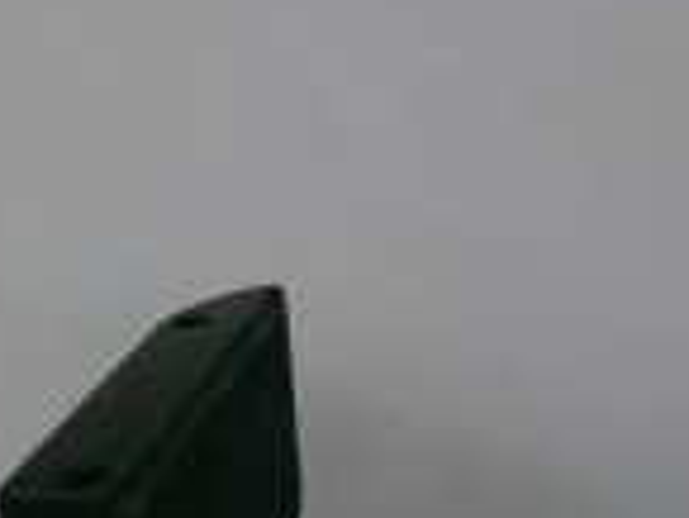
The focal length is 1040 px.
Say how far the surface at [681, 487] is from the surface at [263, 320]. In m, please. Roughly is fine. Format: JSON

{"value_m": 0.07}

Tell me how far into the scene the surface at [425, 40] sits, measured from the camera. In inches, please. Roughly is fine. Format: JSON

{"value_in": 7}

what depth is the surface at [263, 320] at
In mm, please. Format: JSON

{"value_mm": 95}

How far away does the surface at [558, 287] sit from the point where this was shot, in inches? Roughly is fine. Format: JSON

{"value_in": 6}

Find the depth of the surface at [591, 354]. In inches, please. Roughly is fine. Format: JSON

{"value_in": 6}

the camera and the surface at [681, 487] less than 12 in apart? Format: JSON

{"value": true}

